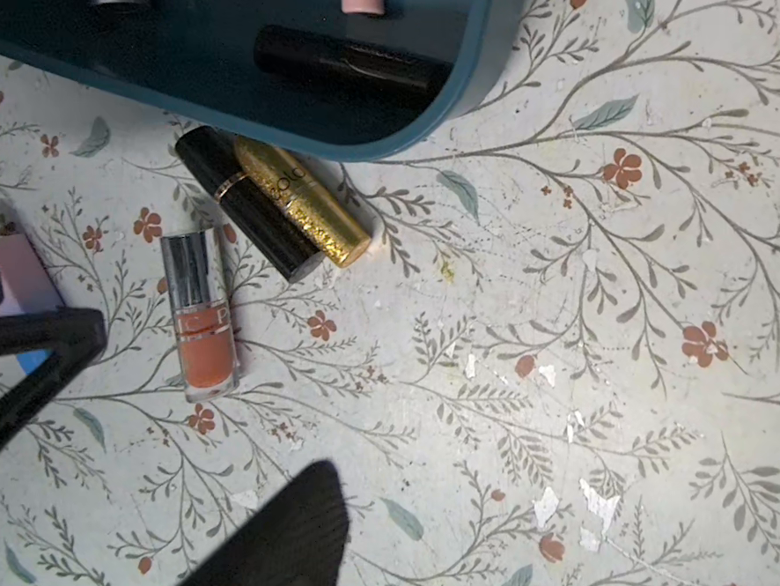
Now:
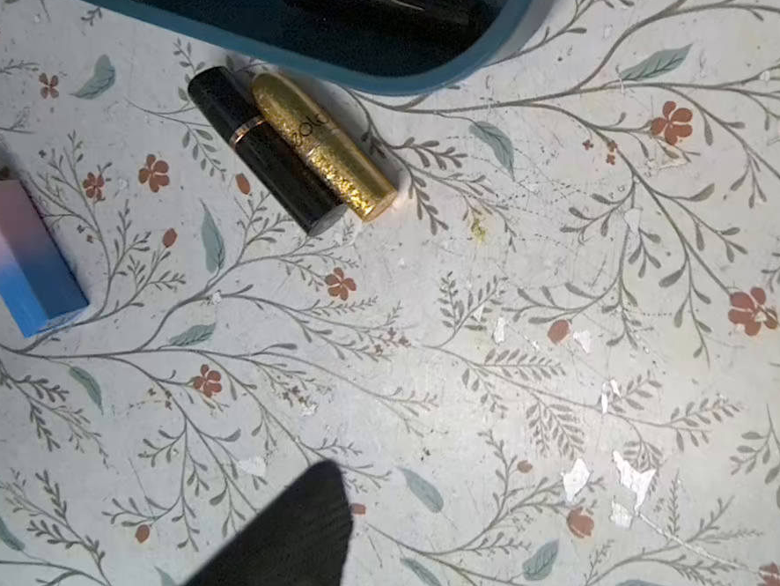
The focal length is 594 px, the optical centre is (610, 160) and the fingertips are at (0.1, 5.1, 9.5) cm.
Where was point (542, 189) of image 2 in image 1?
[505, 232]
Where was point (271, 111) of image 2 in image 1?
[251, 167]
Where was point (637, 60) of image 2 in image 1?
[589, 110]
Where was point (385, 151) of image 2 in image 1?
[359, 201]
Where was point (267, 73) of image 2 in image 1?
[245, 136]
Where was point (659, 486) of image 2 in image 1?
[624, 512]
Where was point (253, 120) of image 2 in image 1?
[235, 175]
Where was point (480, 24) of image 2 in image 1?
[437, 84]
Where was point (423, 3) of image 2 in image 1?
[385, 68]
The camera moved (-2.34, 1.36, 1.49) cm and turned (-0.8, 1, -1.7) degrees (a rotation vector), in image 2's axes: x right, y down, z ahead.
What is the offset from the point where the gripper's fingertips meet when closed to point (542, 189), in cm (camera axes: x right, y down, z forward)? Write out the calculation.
Match in image 1: (505, 232)
Lens distortion: small
Without the rotation = (505, 232) rotated by (0.8, -1, 1.7) degrees = (492, 221)
Parallax in x = 492 - 542 = -50 px
Pixels from centre = 492 - 610 = -118 px
Depth = (focal length * move right - pixels from centre * move ahead) / parallax = (594 * (-2.34) - (-118) * 1.49) / (-50) = (-1389.96 - (-175.82)) / (-50) = -1214.14 / (-50) = 24.3 cm
Right of the camera = (x - centre x) * depth / focal length = (542 - 610) * 24.3 / 594 = -2.8 cm
Down from the camera = (y - centre y) * depth / focal length = (189 - 160) * 24.3 / 594 = 1.2 cm
Offset = (right, down, depth) - fingertips = (-2.8, 1.2, 24.3) - (0.1, 5.1, 9.5) = (-2.9, -3.9, 14.8) cm
Would closing now pinch that exact spot? no
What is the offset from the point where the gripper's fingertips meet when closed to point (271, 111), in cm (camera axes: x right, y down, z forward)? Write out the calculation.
Match in image 1: (251, 167)
Lens distortion: small, but non-square pixels can throw off triangulation
Estimated depth ~ 24.3 cm
Right of the camera = (x - centre x) * depth / focal length = (271 - 610) * 24.3 / 594 = -13.9 cm
Down from the camera = (y - centre y) * depth / focal length = (111 - 160) * 24.3 / 594 = -2.0 cm
Offset = (right, down, depth) - fingertips = (-13.9, -2.0, 24.3) - (0.1, 5.1, 9.5) = (-14.0, -7.1, 14.8) cm
Would closing now pinch that exact spot? no
